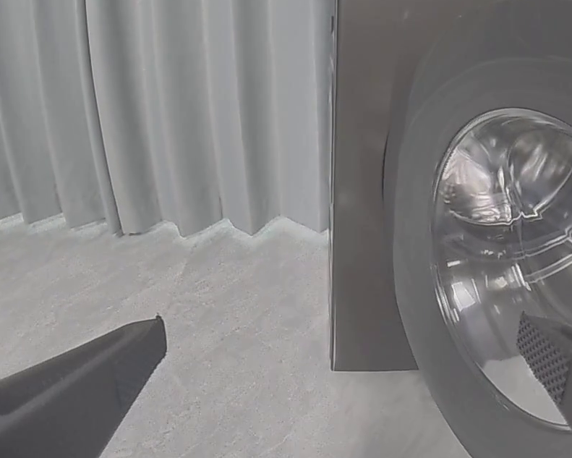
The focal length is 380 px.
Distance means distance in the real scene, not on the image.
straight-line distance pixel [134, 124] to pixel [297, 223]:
23.6 inches.
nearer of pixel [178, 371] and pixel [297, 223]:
Pixel [178, 371].
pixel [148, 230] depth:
49.8 inches.
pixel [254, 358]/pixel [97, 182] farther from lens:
Pixel [97, 182].
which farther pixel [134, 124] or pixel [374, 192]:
Pixel [134, 124].
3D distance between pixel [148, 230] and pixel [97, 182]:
9.0 inches.
